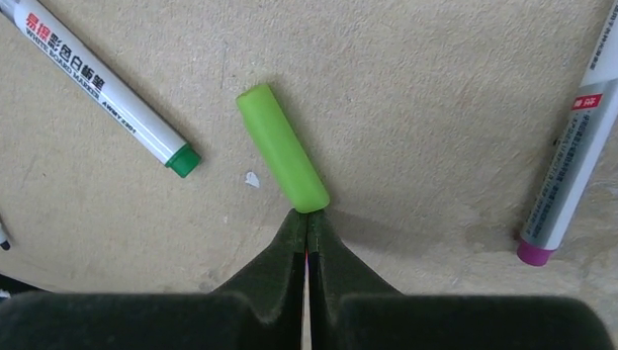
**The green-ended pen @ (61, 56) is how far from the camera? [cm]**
13.4 cm

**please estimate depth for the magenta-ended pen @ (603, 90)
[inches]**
4.0 in

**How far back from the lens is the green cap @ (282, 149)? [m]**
0.132 m

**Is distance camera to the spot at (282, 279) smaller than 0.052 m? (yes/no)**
no

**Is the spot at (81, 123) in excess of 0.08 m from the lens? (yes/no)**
yes

